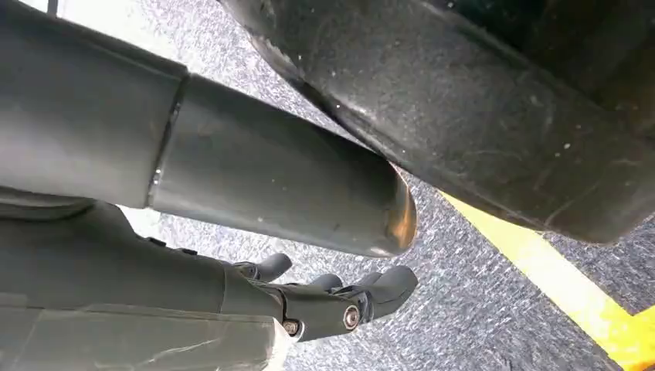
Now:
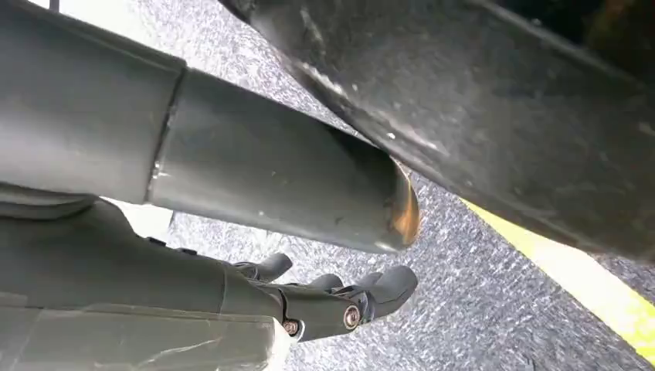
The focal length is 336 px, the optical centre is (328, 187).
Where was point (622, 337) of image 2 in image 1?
[596, 341]
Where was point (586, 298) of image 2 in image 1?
[564, 303]
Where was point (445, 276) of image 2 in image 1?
[430, 276]
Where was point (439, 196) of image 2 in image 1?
[428, 197]
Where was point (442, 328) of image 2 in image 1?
[424, 327]
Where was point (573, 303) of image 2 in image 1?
[551, 307]
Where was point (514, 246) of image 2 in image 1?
[498, 249]
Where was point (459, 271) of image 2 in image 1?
[443, 272]
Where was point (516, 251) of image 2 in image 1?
[499, 254]
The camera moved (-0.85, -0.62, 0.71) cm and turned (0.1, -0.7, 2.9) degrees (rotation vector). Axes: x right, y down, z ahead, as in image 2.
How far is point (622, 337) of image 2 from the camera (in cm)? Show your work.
Same point in image 1: (596, 341)
Lens distortion: small
With the camera's turn undone = (596, 341) rotated by (-0.1, 0.7, -2.9) degrees = (611, 329)
Disparity in x = 611 - 622 = -11 px
Pixels from centre = 611 - 328 = 283 px
Depth = (focal length · move right - pixels from centre · move ahead) / disparity = (336 · (-0.85) - 283 · 0.71) / (-11) = (-285.6 - 200.93) / (-11) = -486.53 / (-11) = 44.2 cm
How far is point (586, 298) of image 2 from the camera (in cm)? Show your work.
Same point in image 1: (564, 303)
Lens distortion: small
With the camera's turn undone = (564, 303) rotated by (-0.1, 0.7, -2.9) degrees = (576, 292)
Disparity in x = 576 - 586 = -10 px
Pixels from centre = 576 - 328 = 248 px
Depth = (focal length · move right - pixels from centre · move ahead) / disparity = (336 · (-0.85) - 248 · 0.71) / (-10) = (-285.6 - 176.08) / (-10) = -461.68 / (-10) = 46.2 cm
